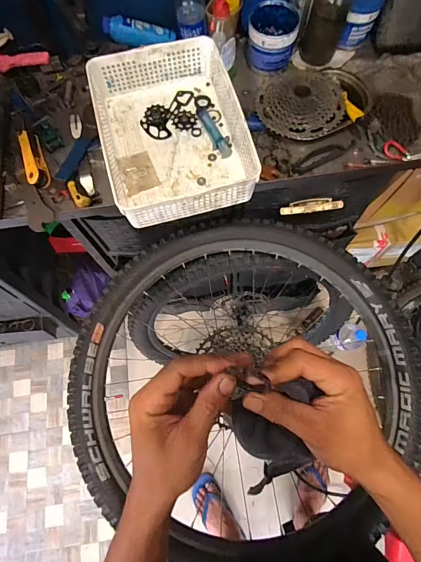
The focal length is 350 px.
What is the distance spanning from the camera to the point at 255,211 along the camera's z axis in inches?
30.52

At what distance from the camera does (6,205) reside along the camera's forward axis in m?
0.685

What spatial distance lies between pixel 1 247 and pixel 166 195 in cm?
54.5

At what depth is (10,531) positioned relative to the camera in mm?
1219

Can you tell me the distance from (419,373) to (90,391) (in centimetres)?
63.8

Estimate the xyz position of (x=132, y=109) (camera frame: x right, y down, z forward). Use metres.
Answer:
(-0.156, -0.345, 0.701)

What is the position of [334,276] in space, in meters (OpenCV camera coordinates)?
(0.263, -0.009, 0.727)

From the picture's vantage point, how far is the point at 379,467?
28.8 centimetres

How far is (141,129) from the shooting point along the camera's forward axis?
2.257 ft

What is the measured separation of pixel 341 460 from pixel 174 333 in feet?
3.820

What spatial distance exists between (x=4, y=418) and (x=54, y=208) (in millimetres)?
1079

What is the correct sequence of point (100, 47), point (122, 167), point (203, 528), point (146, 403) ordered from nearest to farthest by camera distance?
point (146, 403)
point (122, 167)
point (100, 47)
point (203, 528)

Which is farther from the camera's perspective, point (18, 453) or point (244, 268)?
point (18, 453)

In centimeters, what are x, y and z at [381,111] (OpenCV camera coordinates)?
(35.2, -34.8, 70.9)

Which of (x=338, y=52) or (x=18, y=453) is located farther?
(x=18, y=453)

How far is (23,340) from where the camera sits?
1.332 metres

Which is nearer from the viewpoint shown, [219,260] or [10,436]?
[219,260]

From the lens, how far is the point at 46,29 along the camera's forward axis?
2.407 ft

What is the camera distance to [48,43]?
761 millimetres

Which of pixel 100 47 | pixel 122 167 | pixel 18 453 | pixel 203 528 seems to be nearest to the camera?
pixel 122 167

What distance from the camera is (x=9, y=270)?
95.7 centimetres

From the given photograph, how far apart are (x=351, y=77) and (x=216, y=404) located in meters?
0.743

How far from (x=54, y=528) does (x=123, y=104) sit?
4.540 ft
